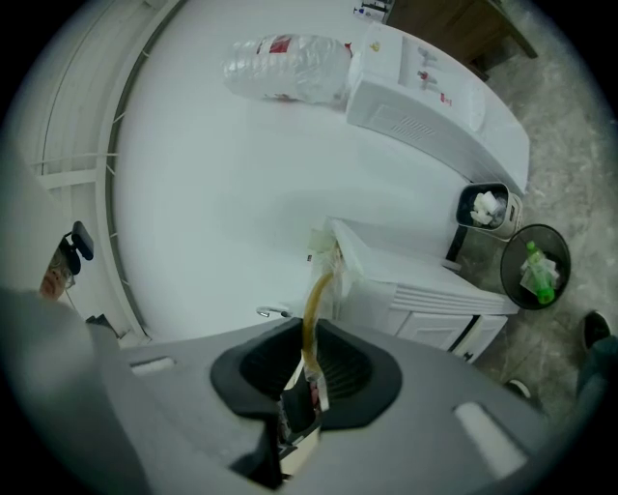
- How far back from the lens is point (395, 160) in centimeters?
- 52.0 cm from the camera.
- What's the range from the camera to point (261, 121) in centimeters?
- Maybe 49.3 cm.
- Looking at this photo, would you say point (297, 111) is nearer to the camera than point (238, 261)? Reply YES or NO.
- YES
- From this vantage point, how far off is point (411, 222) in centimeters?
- Around 60.4 cm.
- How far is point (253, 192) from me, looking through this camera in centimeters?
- It's 60.1 cm away.
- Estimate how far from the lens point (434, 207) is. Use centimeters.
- 57.0 cm, roughly.
